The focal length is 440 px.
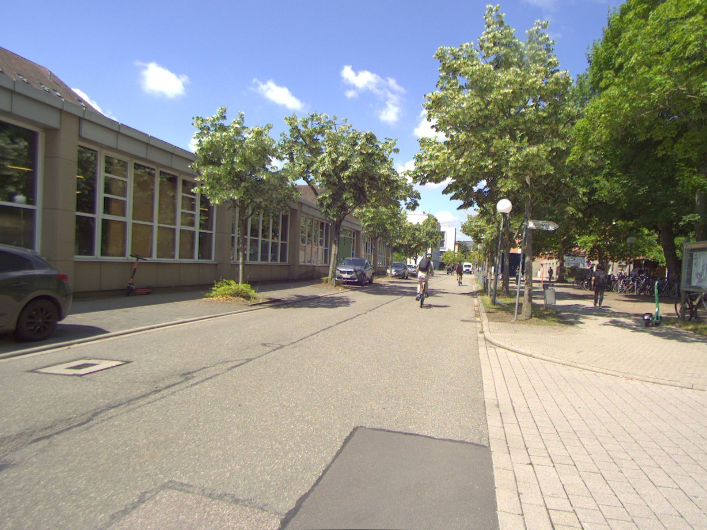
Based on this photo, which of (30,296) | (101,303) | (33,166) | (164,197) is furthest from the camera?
(164,197)

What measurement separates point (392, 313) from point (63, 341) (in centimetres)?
726

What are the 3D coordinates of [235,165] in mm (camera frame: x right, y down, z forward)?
(-3367, -2732, 12508)

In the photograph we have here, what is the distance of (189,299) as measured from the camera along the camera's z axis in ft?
38.7

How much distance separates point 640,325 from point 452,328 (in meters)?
4.82

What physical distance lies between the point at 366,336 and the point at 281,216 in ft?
62.4

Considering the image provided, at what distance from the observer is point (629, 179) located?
681 inches

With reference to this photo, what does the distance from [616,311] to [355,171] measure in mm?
11865

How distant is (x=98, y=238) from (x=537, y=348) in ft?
43.9

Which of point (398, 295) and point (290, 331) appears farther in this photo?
point (398, 295)

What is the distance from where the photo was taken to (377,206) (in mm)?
30833

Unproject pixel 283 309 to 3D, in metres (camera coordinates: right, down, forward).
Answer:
(-1.78, 1.10, 11.13)

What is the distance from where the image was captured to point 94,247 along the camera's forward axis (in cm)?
1270

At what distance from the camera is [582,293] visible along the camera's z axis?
67.9 feet

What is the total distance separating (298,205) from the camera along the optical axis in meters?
26.2

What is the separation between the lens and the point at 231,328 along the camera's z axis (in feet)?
27.0

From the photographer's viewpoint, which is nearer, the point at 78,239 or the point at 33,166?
the point at 33,166

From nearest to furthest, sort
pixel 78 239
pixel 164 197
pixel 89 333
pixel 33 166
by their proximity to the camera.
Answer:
pixel 89 333, pixel 33 166, pixel 78 239, pixel 164 197

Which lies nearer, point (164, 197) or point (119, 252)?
point (119, 252)

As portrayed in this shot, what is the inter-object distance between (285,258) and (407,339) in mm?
18379

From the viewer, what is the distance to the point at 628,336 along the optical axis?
8669 millimetres

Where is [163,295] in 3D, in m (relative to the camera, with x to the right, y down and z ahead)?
(-5.28, 0.82, 12.17)

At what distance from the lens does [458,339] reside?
8.30 meters
